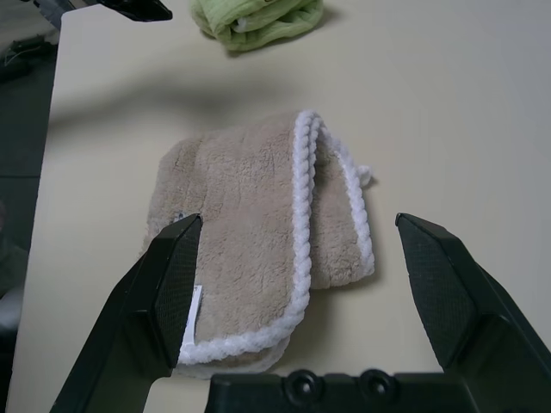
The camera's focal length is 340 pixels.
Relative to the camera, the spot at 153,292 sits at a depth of 0.083 meters.
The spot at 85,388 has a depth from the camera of 0.063 meters.
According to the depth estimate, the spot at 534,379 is 0.064 meters from the camera.
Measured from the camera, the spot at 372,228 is 0.255 meters away.
